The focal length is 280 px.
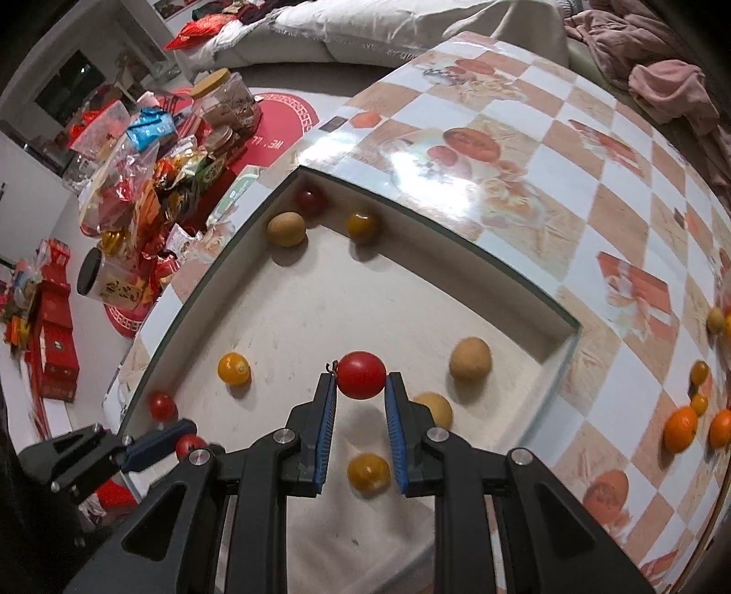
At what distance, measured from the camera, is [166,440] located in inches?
4.91

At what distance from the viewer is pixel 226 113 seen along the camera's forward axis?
0.475 metres

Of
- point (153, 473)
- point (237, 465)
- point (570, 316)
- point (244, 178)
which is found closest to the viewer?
point (237, 465)

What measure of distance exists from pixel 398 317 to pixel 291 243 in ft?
0.291

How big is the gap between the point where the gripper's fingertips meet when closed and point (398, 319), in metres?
0.054

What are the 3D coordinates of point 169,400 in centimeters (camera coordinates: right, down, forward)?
(-14.7, 6.8, 17.4)

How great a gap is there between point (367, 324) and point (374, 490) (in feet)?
0.333

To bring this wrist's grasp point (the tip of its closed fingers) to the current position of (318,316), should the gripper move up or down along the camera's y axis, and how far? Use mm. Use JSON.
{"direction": "up", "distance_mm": 33}

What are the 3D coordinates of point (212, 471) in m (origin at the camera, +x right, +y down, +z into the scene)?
(-0.041, 0.044, 0.061)

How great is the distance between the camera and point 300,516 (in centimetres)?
14.2

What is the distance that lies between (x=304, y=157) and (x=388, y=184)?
8.9 centimetres

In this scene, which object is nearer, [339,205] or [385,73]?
[339,205]

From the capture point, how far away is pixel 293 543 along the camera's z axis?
0.137 m

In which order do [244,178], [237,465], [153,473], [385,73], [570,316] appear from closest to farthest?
[237,465]
[570,316]
[153,473]
[244,178]
[385,73]

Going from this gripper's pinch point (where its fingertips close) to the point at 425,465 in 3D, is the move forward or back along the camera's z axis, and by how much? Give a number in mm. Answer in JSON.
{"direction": "back", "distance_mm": 59}

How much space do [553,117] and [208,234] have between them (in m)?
0.371

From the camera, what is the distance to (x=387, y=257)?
7.09 inches

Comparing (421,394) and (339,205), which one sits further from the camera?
(339,205)

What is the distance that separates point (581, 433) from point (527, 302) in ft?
0.320

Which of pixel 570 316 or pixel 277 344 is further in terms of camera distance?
pixel 277 344

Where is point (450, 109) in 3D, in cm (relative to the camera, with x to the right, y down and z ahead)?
(8.9, -19.6, 21.1)

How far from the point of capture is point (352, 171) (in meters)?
0.209

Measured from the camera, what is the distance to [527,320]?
0.146m

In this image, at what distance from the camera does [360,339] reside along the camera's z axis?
0.552ft

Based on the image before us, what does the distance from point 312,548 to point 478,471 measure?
0.485 feet

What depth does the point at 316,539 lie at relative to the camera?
0.136 m

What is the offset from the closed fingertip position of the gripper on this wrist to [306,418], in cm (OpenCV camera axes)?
(-1.9, -0.1, -4.0)
